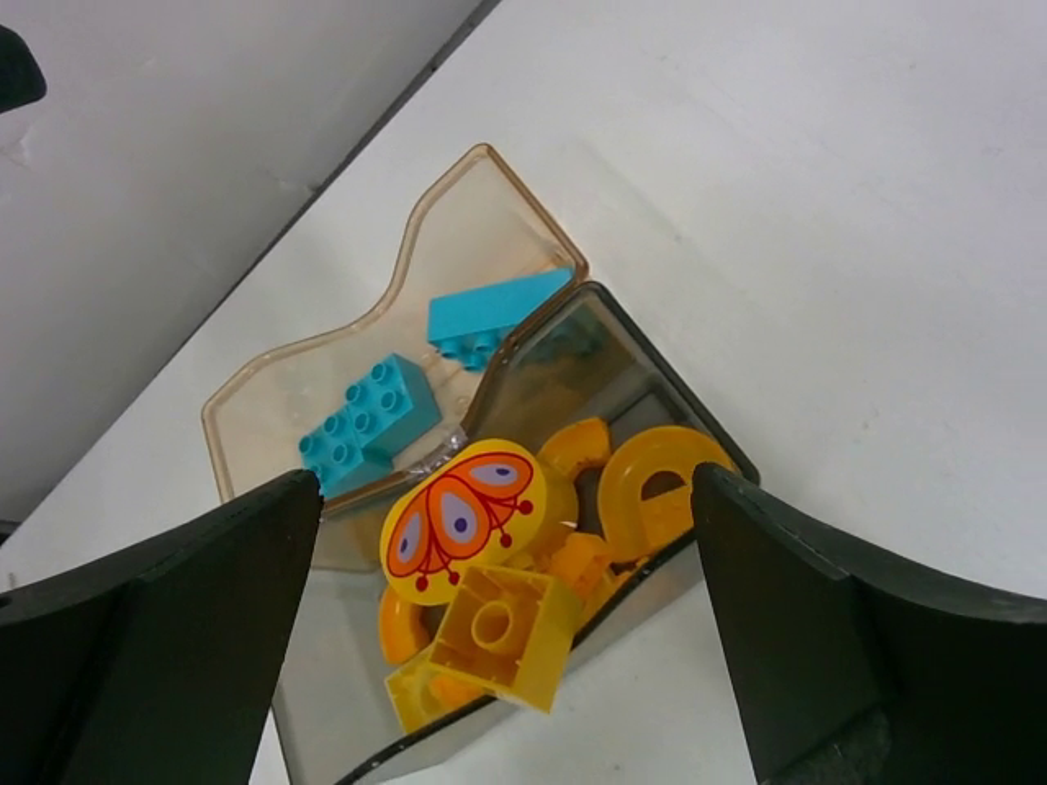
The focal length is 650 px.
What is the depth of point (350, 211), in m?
0.368
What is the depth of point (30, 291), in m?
0.421
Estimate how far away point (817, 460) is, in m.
0.206
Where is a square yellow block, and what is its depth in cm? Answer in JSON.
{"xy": [503, 641], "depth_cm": 17.1}
